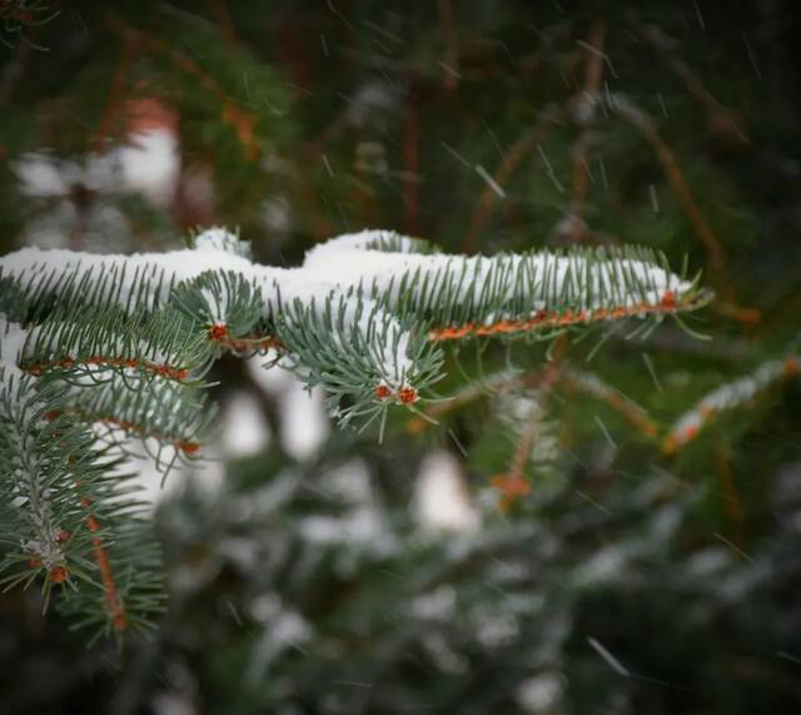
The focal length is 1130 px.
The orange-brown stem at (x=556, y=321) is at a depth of 0.49 m.
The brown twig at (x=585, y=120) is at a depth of 0.73 m.
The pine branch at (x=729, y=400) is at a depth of 0.66 m.
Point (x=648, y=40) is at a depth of 0.74 m.
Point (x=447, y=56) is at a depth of 0.75 m.
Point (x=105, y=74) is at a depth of 0.69 m.
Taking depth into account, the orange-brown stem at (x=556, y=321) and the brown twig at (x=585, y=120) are 0.28 m apart.
